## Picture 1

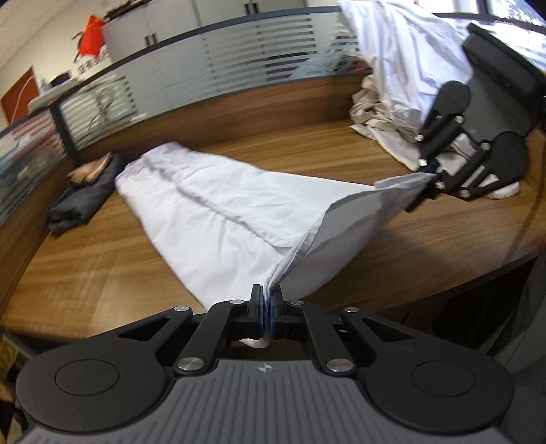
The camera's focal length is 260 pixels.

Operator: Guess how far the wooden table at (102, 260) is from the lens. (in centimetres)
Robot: roughly 41.4cm
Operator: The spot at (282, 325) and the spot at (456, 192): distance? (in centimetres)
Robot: roughly 18.5cm
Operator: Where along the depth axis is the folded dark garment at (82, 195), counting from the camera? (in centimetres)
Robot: roughly 55.2cm
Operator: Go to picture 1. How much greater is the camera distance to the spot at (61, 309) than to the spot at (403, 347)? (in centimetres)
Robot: roughly 27.1cm
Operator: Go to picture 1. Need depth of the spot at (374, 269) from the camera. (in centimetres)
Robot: roughly 27.6cm
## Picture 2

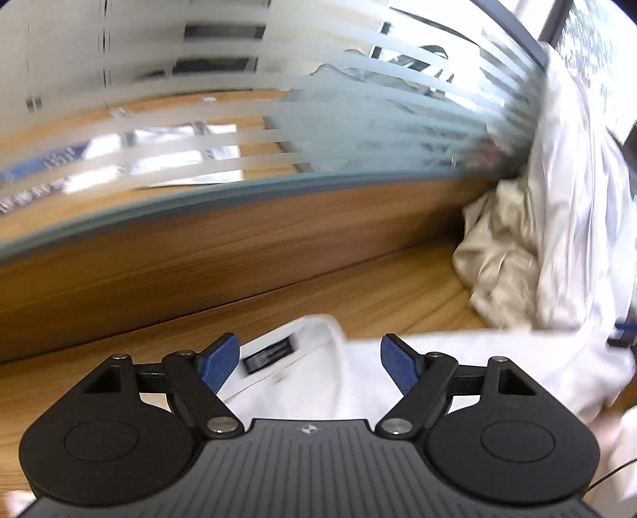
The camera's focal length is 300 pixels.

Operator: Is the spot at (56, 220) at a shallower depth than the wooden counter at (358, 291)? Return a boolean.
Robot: true
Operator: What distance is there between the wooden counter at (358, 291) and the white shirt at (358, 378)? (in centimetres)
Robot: roughly 10.6cm
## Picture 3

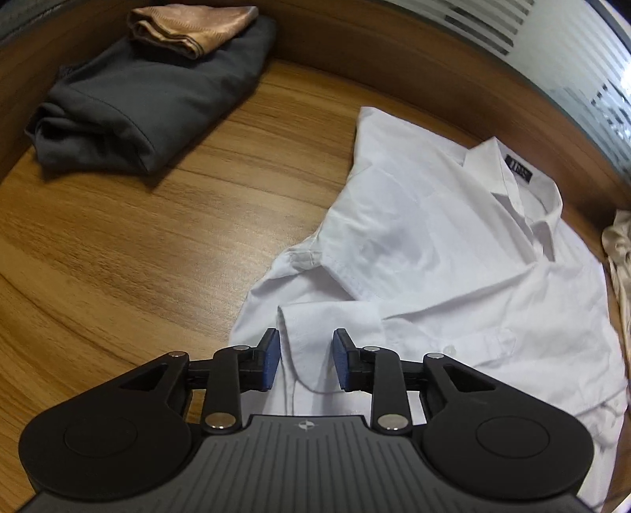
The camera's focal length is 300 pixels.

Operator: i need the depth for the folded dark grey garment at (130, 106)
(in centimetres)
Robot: roughly 18.1cm
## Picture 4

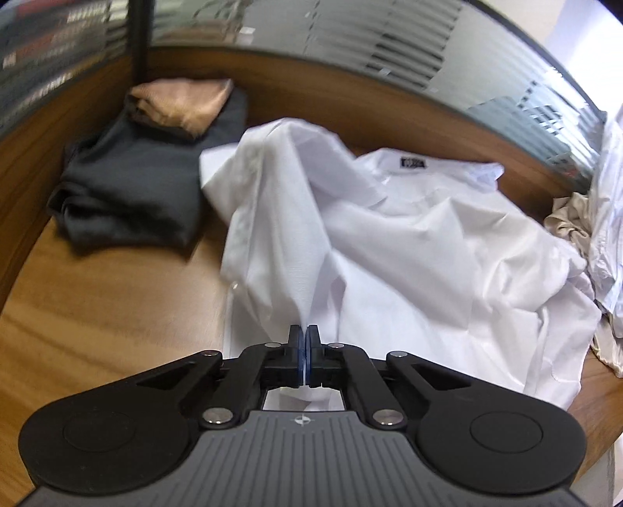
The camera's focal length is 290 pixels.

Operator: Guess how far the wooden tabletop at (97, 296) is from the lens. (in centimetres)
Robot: roughly 21.8cm
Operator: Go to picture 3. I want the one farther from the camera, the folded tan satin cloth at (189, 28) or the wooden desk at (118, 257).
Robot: the folded tan satin cloth
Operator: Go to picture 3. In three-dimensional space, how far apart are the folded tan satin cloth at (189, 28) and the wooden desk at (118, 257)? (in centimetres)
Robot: roughly 25.5cm
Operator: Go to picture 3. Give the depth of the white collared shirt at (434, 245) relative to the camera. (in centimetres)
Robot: roughly 22.6cm
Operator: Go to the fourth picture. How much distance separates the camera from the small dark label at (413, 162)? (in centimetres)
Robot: roughly 48.1cm
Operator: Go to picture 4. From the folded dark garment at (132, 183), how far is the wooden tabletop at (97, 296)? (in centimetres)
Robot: roughly 11.4cm
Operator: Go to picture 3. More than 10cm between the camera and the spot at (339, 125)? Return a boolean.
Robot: true
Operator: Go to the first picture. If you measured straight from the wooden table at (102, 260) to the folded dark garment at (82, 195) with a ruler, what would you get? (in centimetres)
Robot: roughly 27.5cm
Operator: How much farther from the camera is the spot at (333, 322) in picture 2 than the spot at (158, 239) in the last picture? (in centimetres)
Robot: 5.6cm
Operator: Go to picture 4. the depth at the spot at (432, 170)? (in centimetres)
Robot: roughly 48.4cm
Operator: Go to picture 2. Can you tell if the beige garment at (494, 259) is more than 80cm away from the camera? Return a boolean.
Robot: false
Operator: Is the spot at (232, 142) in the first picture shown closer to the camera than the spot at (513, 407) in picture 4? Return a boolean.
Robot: false
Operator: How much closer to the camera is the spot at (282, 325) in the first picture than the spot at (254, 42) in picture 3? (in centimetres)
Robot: 18.2cm
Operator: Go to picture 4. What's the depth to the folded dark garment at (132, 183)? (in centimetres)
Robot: roughly 23.7cm
